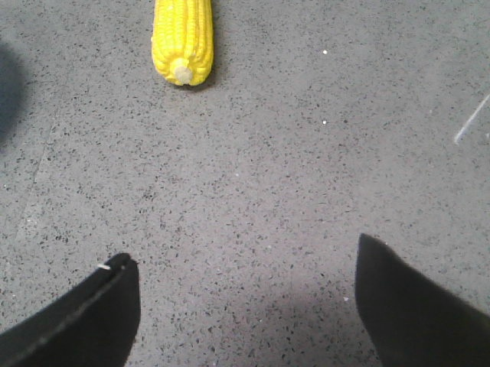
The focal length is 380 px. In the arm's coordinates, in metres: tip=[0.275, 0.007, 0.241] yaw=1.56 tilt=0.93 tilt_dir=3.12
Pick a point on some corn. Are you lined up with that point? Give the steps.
Corn: pixel (182, 50)
Where the gripper would land, going straight down: (252, 345)
Offset right in the image ≈ -0.047 m
Offset up in the image ≈ 0.202 m
Image right, in the arm's axes = (cos(yaw), sin(yaw)) = (cos(1.56), sin(1.56)) = (0.011, 1.000)
Image up, in the arm's axes = (-sin(yaw), cos(yaw)) = (-1.000, 0.011)
Move = offset right × image right + offset up × image up = -0.047 × (0.011, 1.000) + 0.202 × (-1.000, 0.011) = (-0.203, -0.045) m
New position = tip + move = (0.275, 0.007) + (-0.203, -0.045) = (0.072, -0.038) m
Distance to move = √((-0.203)² + (-0.045)²) = 0.208 m
Lined up (within 0.02 m)? 0.208 ≥ 0.02, so no
